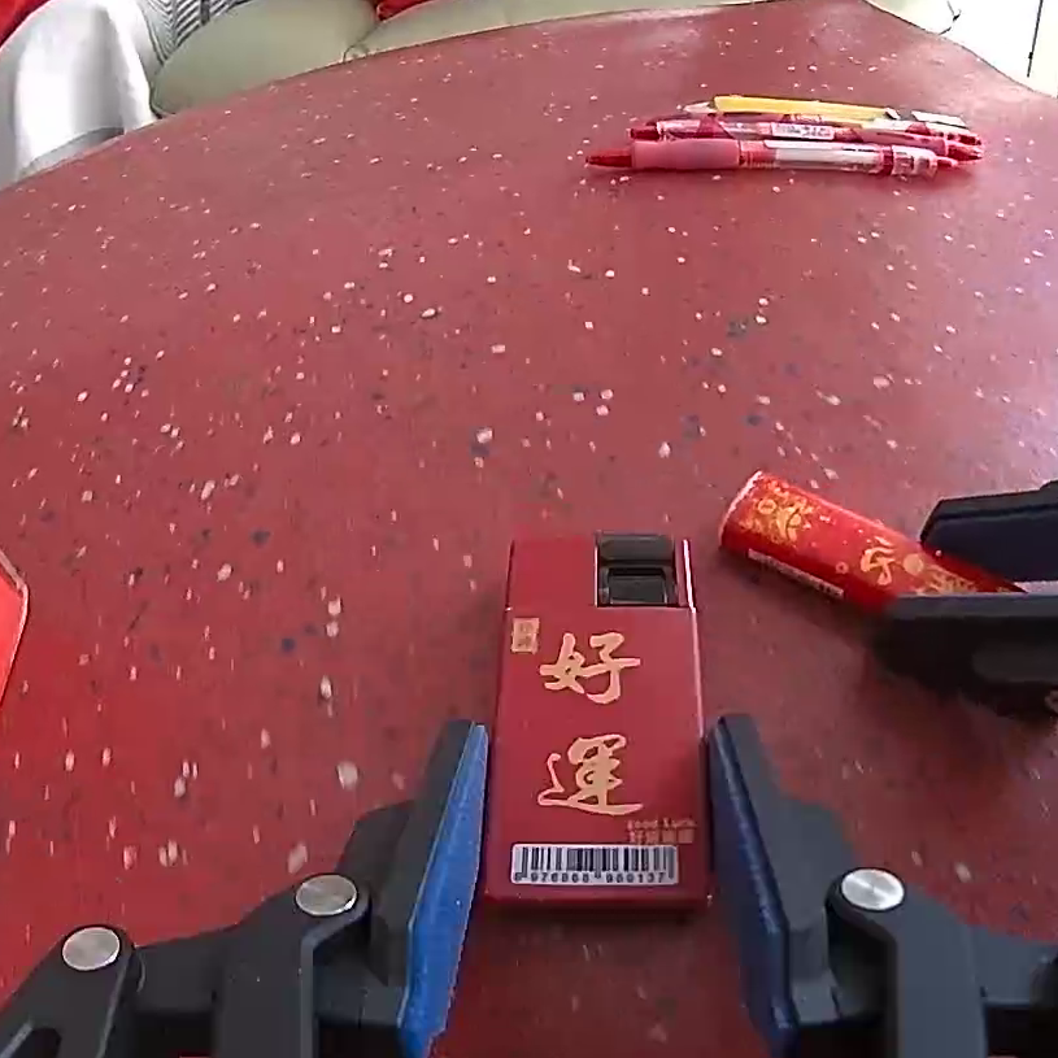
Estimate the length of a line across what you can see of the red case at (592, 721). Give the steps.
True span ≈ 3.2 cm
Edges: (497, 719), (701, 724)
Span in the image = sqrt((701 - 497)^2 + (724 - 719)^2) = 204 px
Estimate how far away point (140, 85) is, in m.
0.685
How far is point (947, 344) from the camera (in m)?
0.197
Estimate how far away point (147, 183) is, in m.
0.317
